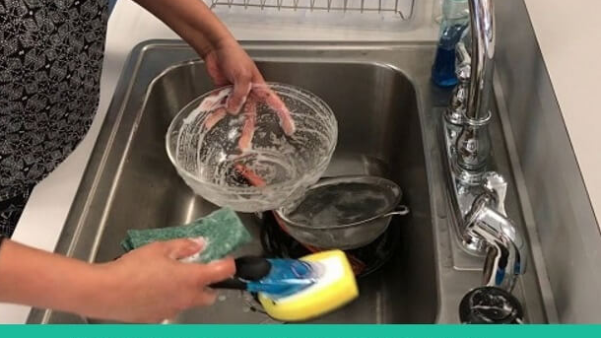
Estimate the distance between the camera and the green sponge. Report lengths in metres. Answer: 1.23m
Let me know the depth of the metal strainer. Report lengths in metres. Answer: 1.31m
How far from the camera would you say the glass bowl is (metres)? Answer: 1.37m
How far are the surface at (67, 181) and the surface at (465, 184) from each other (metres)? Answer: 0.48m
